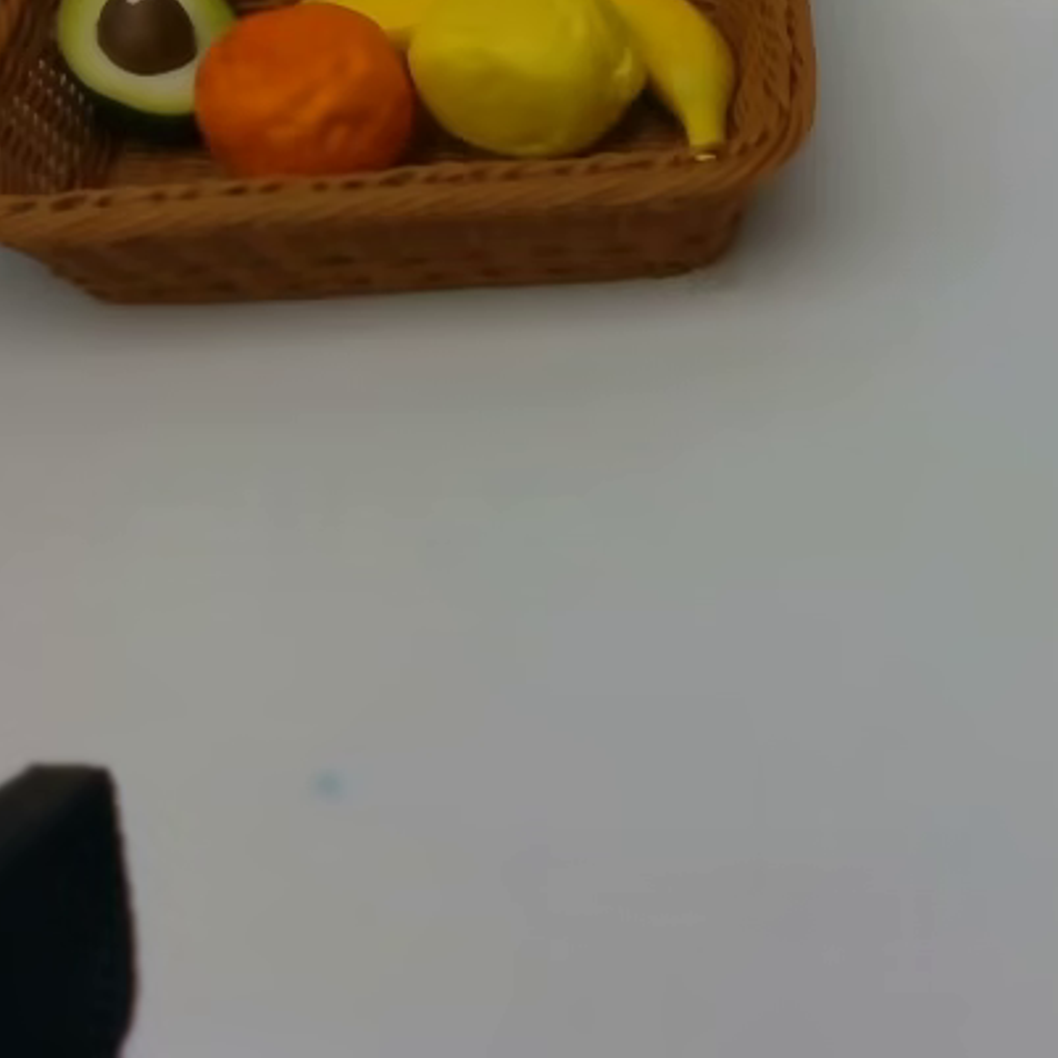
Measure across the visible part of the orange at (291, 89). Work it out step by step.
Real size ~ 7.3 cm
Edges: (196, 89), (411, 89)
Apparent size = 411 - 196 = 215 px
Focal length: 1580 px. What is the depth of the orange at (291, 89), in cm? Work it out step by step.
Distance from the camera = focal length * real size / apparent size = 1580 * 7.3 / 215 = 53.6 cm
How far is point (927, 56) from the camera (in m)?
0.632
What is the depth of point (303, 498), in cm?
50.1
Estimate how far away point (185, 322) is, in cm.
56.3
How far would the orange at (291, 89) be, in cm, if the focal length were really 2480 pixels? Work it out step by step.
Distance from the camera = focal length * real size / apparent size = 2480 * 7.3 / 215 = 84.2 cm
